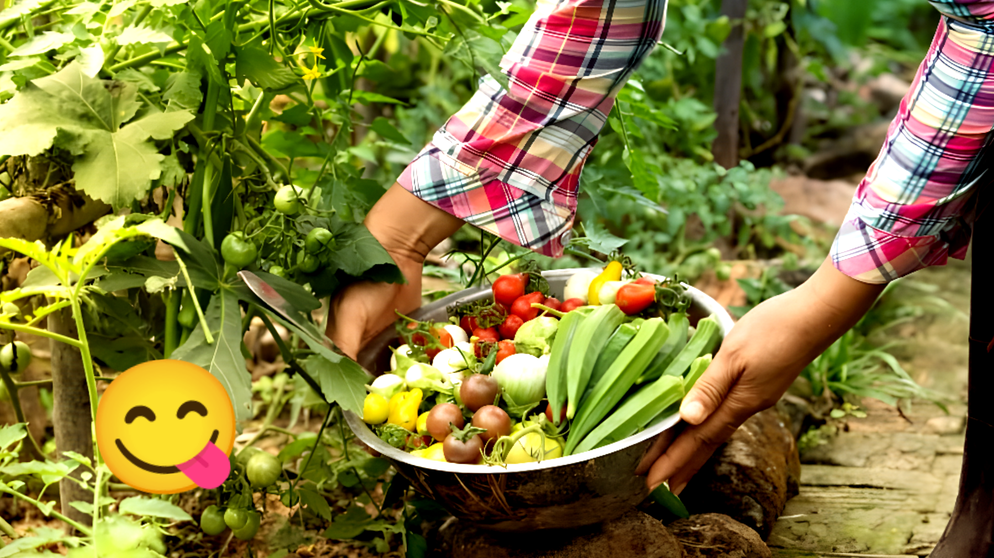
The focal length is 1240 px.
camera range to the metal bowl at (533, 481): 959 mm
Euclidean the bowl of vegetables at (540, 393)–the metal bowl at (533, 481): 110 mm
camera-to-green vegetable at (618, 380) distance: 1042 mm
